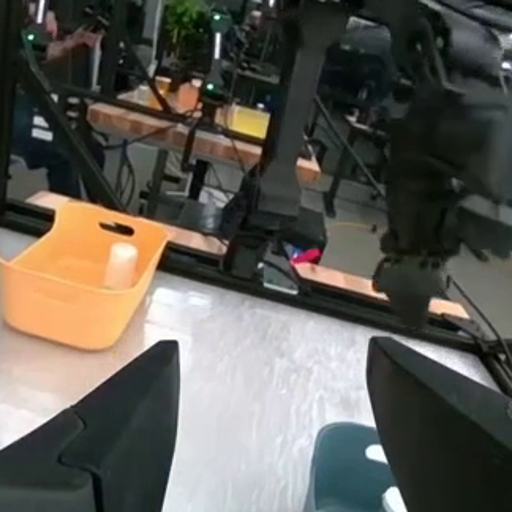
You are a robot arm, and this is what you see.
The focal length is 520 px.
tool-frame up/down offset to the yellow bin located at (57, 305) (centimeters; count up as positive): -13.6
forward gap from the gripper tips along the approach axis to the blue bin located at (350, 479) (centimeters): 22.4
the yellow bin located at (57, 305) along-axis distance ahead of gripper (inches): 13.6
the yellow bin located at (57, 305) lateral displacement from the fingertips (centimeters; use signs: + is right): -17.7
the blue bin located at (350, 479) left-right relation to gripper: right
